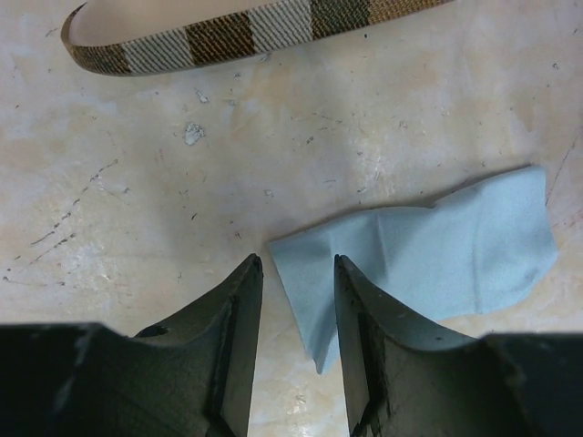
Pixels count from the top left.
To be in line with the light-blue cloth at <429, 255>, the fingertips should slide 6cm right.
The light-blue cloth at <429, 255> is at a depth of 16cm.
